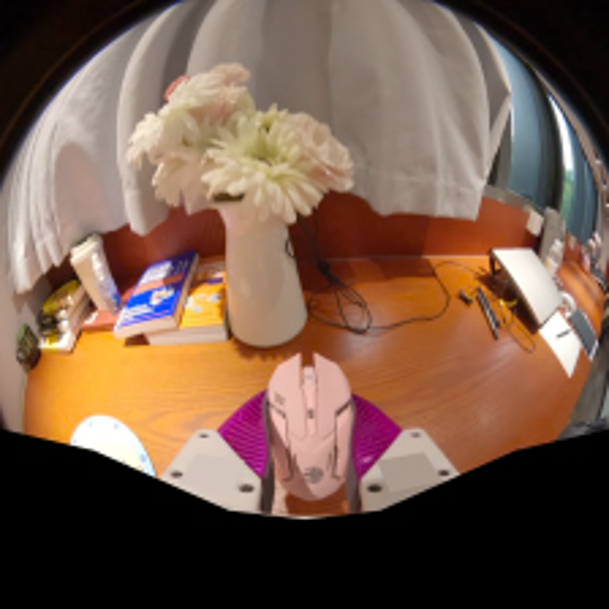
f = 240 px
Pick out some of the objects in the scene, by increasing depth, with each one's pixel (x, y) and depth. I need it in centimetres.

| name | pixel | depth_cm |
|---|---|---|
| white flower bouquet | [210, 142] | 15.8 |
| white vase | [265, 289] | 30.9 |
| blue book | [156, 303] | 34.9 |
| yellow book | [205, 314] | 35.8 |

